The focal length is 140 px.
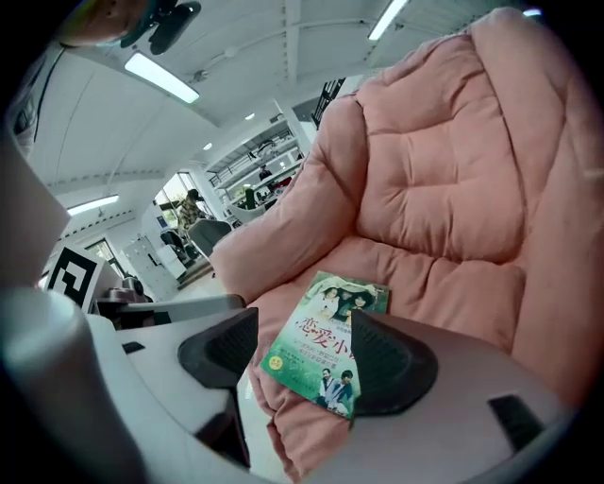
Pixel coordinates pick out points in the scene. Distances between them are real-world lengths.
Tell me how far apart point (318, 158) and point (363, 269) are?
318mm

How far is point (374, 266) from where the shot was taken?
0.258m

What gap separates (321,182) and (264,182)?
8.146 feet

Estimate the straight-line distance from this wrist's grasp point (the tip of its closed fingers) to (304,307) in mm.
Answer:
147

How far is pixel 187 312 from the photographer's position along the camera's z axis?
9.3 cm

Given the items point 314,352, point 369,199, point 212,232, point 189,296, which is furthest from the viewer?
point 189,296

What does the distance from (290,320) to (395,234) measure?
26.8 cm

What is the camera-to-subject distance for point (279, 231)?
0.993 ft

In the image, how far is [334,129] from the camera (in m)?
0.349

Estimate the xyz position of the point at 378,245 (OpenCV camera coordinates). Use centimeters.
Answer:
(16.3, 1.1, 28.9)

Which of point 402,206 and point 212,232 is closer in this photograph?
point 402,206

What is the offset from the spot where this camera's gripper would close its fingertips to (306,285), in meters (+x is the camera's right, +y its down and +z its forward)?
(0.012, 0.040, 0.182)

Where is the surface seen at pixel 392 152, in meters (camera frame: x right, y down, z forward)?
(0.212, -0.211, 0.279)

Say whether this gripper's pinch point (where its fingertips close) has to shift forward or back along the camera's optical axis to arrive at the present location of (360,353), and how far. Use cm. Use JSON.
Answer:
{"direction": "back", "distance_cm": 3.2}

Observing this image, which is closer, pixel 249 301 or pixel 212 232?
pixel 249 301

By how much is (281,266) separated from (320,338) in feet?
0.526

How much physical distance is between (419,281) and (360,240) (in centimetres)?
15.8

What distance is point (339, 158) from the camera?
1.157 ft

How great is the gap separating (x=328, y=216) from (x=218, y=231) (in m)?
1.091

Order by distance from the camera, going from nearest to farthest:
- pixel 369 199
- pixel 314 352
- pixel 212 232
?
pixel 314 352 → pixel 369 199 → pixel 212 232

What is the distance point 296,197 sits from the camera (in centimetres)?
34.0

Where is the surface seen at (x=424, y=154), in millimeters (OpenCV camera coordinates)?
(254, -181, 220)

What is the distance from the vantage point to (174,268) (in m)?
3.180

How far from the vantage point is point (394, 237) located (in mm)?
276

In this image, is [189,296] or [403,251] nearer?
[403,251]

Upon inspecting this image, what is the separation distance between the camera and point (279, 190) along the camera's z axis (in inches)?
107.02

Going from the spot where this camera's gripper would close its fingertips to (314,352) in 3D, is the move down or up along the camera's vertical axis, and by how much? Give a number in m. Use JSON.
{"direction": "down", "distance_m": 0.108}
